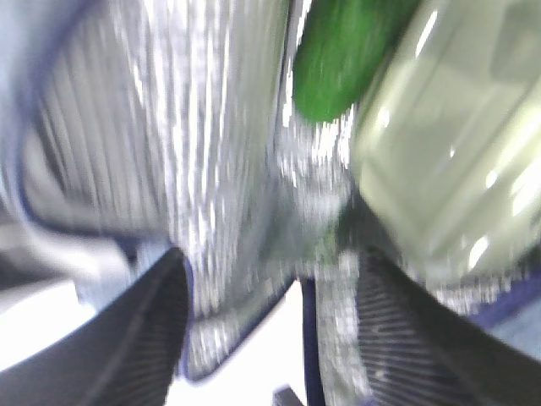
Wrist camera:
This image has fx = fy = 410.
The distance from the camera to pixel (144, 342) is 80 mm.
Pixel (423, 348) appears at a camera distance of 73 mm.
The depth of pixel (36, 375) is 62 mm.
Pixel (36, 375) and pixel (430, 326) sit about 67 mm from each other.
